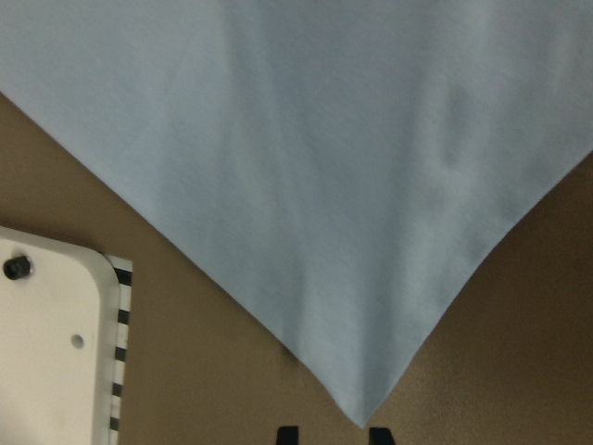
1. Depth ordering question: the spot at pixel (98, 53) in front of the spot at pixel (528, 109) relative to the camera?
Nope.
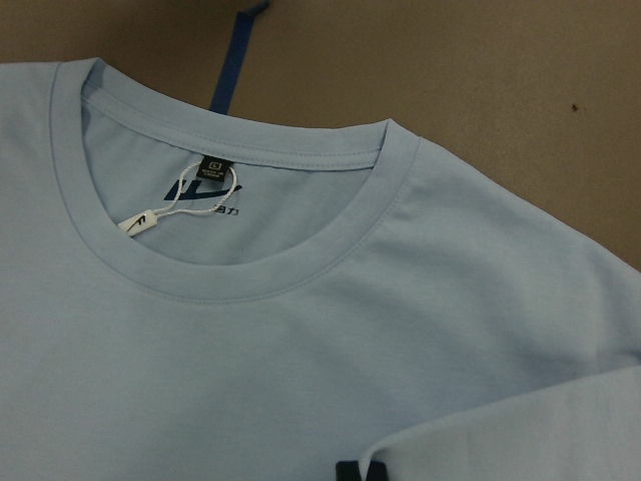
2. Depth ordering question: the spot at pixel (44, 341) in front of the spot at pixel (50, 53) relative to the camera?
Yep.
